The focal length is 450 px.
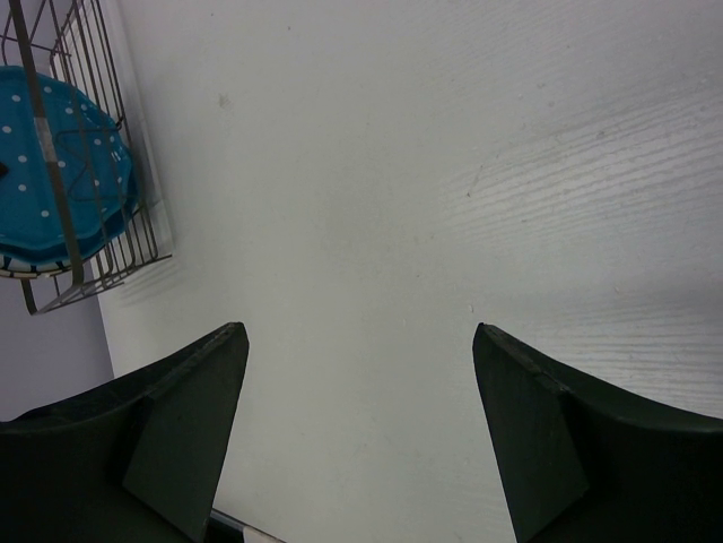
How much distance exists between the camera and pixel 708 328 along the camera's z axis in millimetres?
189

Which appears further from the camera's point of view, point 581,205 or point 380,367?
point 380,367

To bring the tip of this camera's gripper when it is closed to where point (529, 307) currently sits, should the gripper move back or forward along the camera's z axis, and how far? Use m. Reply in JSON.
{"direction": "forward", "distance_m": 0.093}

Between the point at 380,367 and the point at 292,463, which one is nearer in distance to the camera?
the point at 380,367

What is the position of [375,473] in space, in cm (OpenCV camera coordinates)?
(1.4, 15.8, 34.4)

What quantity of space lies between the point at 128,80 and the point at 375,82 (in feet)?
1.340

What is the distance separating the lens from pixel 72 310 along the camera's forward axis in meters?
0.754

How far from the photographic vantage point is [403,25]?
27.1 cm

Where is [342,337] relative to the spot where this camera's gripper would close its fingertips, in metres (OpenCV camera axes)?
(-0.011, 0.032, 0.199)

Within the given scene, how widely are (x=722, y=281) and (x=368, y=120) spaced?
21.4 cm

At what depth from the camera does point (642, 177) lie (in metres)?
0.198

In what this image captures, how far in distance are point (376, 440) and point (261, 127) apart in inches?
10.74

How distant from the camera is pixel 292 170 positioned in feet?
1.185

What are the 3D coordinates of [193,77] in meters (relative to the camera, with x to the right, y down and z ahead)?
(-0.165, -0.193, 0.445)

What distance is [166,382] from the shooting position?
9.1 cm

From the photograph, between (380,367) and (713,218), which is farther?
(380,367)

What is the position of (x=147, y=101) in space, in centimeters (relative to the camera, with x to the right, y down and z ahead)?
(-24.8, -19.9, 52.1)

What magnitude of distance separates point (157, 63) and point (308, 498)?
0.483m

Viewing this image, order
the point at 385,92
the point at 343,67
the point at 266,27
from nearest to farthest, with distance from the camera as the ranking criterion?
1. the point at 385,92
2. the point at 343,67
3. the point at 266,27

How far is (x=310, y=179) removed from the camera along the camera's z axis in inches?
13.69

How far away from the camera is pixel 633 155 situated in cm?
19.9

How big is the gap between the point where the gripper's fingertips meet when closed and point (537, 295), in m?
0.131

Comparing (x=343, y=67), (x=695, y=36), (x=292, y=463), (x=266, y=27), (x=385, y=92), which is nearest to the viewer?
(x=695, y=36)

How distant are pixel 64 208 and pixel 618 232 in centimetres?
46.9

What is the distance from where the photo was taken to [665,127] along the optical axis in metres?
0.189

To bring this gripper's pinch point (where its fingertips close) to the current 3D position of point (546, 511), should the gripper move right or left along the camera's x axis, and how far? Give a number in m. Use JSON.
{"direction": "right", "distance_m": 0.038}

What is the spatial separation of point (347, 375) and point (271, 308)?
10.2 centimetres
